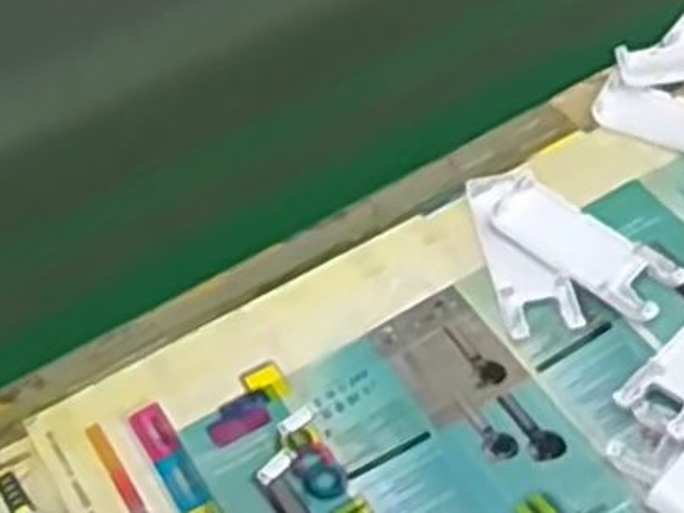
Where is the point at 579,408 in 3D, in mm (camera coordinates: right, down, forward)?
(120, 77, 557)

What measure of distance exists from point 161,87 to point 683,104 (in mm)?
333

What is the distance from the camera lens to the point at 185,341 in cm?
58.8

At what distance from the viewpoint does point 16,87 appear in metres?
0.75

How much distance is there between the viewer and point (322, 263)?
2.025 feet

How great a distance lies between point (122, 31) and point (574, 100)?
12.49 inches

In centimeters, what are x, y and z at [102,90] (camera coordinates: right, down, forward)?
(-16.1, -11.1, 74.0)

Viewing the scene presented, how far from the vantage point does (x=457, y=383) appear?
571mm

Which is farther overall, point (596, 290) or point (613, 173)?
point (613, 173)

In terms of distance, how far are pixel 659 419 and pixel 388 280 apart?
0.16m

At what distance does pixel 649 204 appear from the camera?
0.63m

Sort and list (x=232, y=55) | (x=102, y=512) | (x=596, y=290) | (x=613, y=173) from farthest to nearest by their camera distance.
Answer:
(x=232, y=55) > (x=613, y=173) > (x=596, y=290) > (x=102, y=512)

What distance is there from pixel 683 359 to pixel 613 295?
0.169 feet

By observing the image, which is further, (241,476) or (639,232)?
(639,232)

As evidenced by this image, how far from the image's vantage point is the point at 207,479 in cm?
53.9

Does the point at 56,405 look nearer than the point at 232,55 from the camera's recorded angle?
Yes

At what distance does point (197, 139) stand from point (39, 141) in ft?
0.35

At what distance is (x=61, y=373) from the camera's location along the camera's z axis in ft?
1.93

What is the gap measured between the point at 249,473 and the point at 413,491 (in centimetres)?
8.2

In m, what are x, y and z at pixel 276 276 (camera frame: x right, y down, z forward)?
(-0.037, 0.012, 0.617)

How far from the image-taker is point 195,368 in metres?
0.58

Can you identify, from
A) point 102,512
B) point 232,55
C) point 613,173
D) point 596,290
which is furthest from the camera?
point 232,55

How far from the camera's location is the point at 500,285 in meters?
0.60
